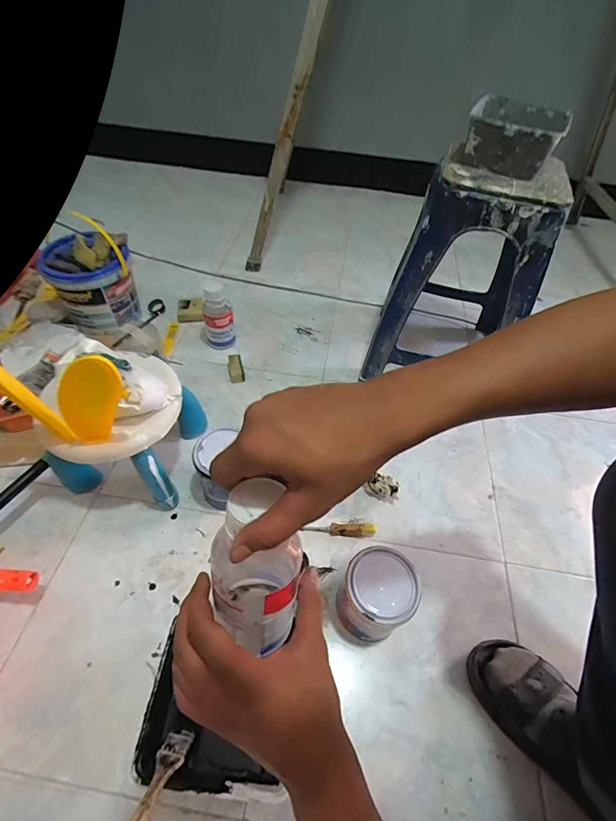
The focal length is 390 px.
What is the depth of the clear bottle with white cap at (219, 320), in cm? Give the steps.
Edge pixels: (214, 282), (221, 350)
Actual span across the line of sight ~ 17.2 cm
Span in pixels = sqrt((221 - 214)**2 + (350 - 282)**2) = 68 px
Depth = focal length * actual span / span in pixels = 390 * 17.2 / 68 = 98.6 cm
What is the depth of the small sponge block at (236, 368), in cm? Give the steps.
Edge pixels: (233, 354), (238, 383)
Actual span across the line of sight ~ 7.4 cm
Span in pixels = sqrt((238 - 233)**2 + (383 - 354)**2) = 29 px
Depth = focal length * actual span / span in pixels = 390 * 7.4 / 29 = 99.5 cm
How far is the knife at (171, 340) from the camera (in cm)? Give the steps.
Edge pixels: (175, 322), (166, 357)
Actual span across the line of sight ~ 9.7 cm
Span in pixels = sqrt((175 - 166)**2 + (357 - 322)**2) = 36 px
Depth = focal length * actual span / span in pixels = 390 * 9.7 / 36 = 105.1 cm
